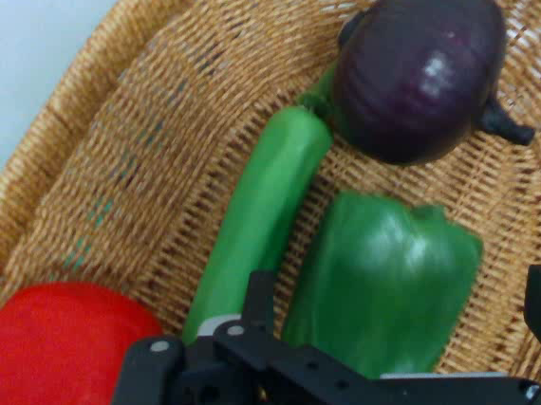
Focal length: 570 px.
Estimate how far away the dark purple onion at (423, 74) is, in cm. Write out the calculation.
Real span ≈ 6.8 cm
Edge pixels: (332, 89), (501, 62)
Apparent span = √((501 − 332)² + (89 − 62)²) = 171 px
Distance from the camera = focal length × real span / apparent span = 570 × 6.8 / 171 = 22.7 cm
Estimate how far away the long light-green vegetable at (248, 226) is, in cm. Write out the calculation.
Real span ≈ 3.0 cm
Edge pixels: (225, 217), (287, 243)
Apparent span = √((287 − 225)² + (243 − 217)²) = 67 px
Distance from the camera = focal length × real span / apparent span = 570 × 3.0 / 67 = 25.5 cm
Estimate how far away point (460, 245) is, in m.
0.21
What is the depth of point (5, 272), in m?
0.25
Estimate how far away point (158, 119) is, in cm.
27.8
